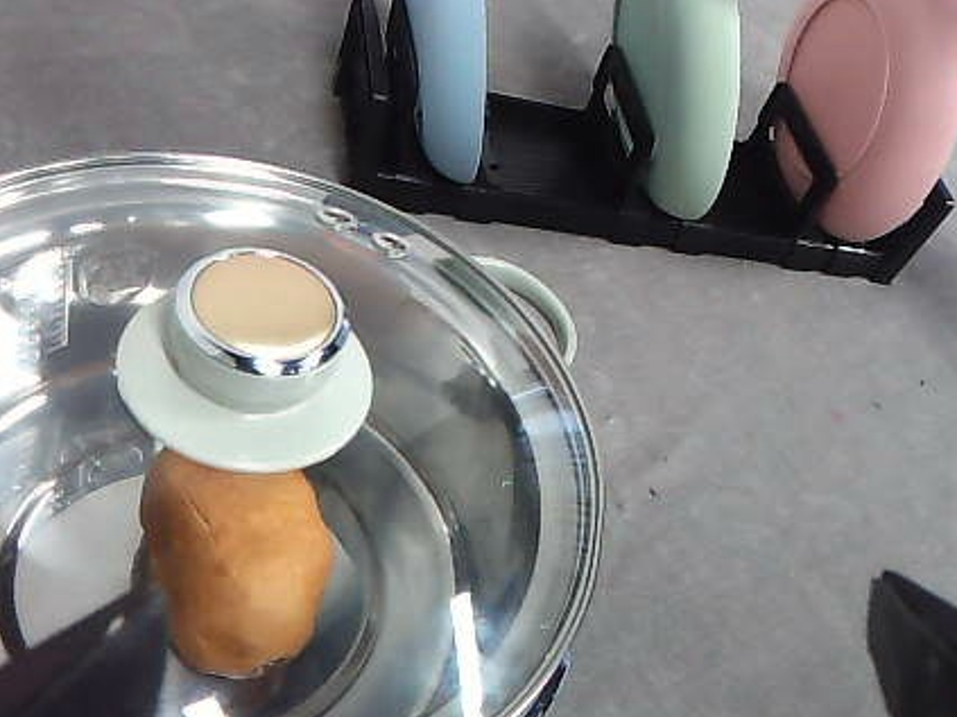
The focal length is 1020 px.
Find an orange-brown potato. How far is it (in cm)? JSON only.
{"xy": [231, 575], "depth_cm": 33.2}
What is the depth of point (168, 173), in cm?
38.0
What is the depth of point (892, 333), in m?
0.728
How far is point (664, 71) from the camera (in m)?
0.618
